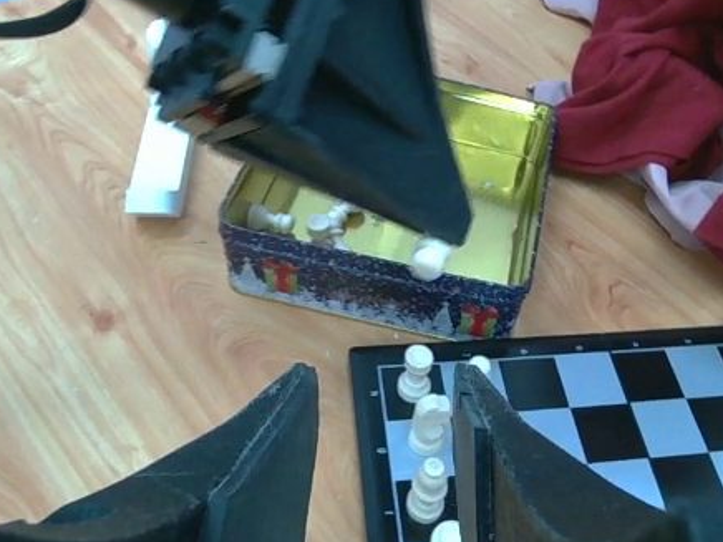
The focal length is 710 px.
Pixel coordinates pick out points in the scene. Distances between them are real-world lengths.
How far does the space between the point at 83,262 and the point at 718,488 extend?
367 millimetres

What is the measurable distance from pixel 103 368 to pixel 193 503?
1.078 ft

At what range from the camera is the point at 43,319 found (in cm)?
40.3

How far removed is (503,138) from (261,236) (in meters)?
0.200

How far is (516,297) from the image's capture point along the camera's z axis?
1.194 ft

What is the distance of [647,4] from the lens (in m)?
0.569

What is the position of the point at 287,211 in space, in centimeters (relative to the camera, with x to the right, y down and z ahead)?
(-4.5, -3.8, 45.8)

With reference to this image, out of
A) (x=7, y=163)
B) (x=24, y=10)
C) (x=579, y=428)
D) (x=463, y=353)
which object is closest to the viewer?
(x=579, y=428)

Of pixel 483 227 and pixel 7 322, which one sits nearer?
pixel 7 322

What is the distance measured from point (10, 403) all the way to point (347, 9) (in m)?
0.278

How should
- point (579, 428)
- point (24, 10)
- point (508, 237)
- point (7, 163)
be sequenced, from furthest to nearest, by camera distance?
1. point (24, 10)
2. point (7, 163)
3. point (508, 237)
4. point (579, 428)

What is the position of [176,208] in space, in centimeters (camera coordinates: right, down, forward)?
(-11.1, -3.8, 44.2)

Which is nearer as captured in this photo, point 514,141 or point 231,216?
point 231,216

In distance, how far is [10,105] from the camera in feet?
1.708

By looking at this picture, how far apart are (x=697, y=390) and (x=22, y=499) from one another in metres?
0.339

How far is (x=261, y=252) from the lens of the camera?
0.385m

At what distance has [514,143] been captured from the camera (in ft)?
1.593

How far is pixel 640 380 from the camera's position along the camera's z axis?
371mm

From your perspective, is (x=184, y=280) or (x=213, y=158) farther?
(x=213, y=158)

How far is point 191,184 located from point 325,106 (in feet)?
0.964

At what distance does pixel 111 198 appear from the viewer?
0.465 m

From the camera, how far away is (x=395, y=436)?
34.5 centimetres

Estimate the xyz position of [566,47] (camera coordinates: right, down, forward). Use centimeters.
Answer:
(17.8, -19.3, 60.8)
